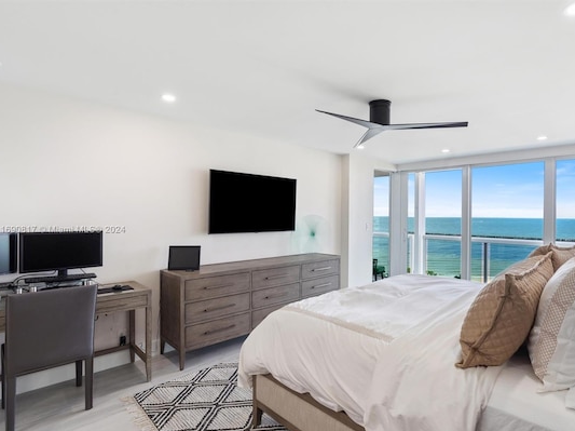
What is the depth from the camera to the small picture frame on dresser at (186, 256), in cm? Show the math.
Opposite edges: (168, 258), (200, 258)
Actual size across the line of sight ≈ 32.7 cm
Size in the image = 200 - 168 = 32 px
Focal length ≈ 330 px
Depth = focal length · actual size / size in the image = 330 · 32.7 / 32 = 337.2 cm
